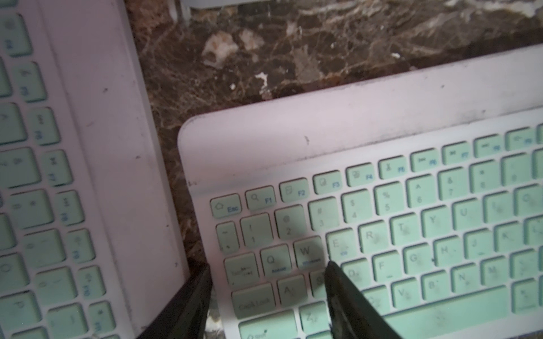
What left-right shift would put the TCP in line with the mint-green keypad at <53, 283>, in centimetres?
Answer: left by 9.3 cm
